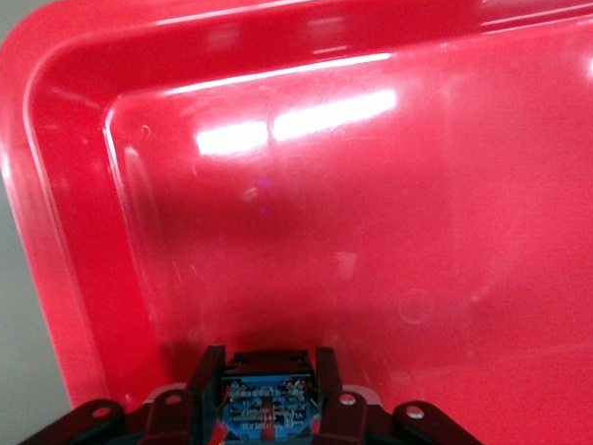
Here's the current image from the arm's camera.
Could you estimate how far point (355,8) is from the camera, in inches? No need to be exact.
5 inches
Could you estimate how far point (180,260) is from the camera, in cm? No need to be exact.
16 centimeters
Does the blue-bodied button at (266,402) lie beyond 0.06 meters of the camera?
Yes
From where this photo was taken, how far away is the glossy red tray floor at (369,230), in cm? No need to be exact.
16 centimeters
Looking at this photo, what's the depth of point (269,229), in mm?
156 millimeters
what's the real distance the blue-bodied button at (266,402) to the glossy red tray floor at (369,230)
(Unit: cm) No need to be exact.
8 centimeters
